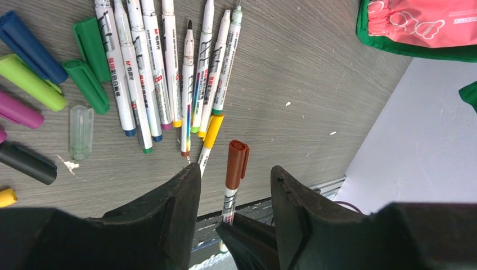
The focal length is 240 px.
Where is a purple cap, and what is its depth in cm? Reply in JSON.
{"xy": [15, 111], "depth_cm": 14.6}
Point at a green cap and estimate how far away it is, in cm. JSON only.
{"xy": [85, 27], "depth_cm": 15.0}
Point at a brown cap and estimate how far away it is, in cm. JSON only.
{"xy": [239, 149], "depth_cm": 16.1}
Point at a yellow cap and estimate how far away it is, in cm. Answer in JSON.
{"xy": [216, 118], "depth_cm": 26.6}
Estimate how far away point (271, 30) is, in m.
0.268
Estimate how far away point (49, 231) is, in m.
0.034
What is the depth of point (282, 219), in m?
0.102
